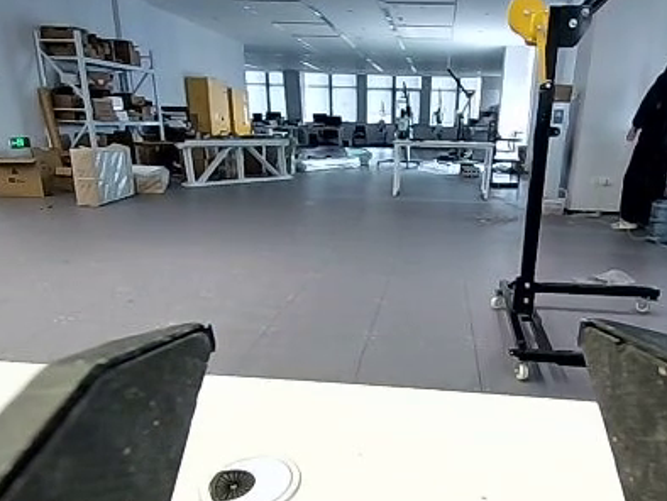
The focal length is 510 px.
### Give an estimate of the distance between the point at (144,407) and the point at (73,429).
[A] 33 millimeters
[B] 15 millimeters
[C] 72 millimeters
B

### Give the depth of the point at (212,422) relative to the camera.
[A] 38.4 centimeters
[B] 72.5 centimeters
A

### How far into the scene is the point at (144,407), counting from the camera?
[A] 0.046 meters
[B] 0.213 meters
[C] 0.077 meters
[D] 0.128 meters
C

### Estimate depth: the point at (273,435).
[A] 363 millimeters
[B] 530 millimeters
A

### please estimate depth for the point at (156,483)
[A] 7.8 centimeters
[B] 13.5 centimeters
A

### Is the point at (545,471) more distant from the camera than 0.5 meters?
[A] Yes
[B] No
B

